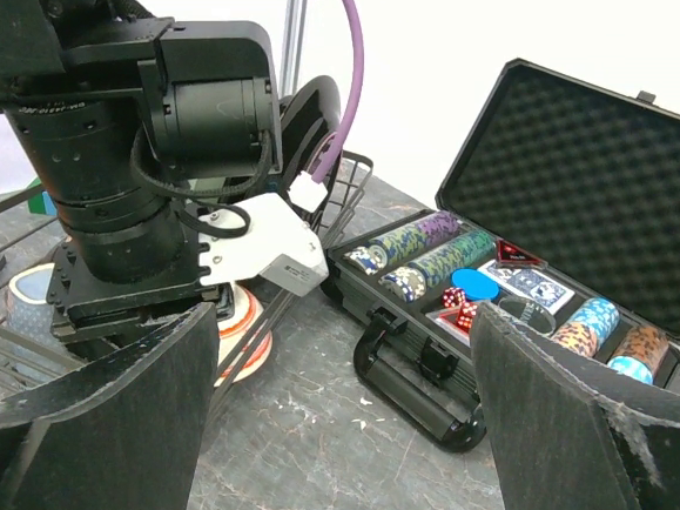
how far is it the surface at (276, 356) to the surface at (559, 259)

around 349 millimeters

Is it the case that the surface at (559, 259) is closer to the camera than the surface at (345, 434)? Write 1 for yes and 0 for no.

0

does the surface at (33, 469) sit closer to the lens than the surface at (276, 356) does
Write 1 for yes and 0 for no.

1

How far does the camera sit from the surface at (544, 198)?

around 602 millimeters

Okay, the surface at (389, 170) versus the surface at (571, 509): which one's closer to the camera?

the surface at (571, 509)

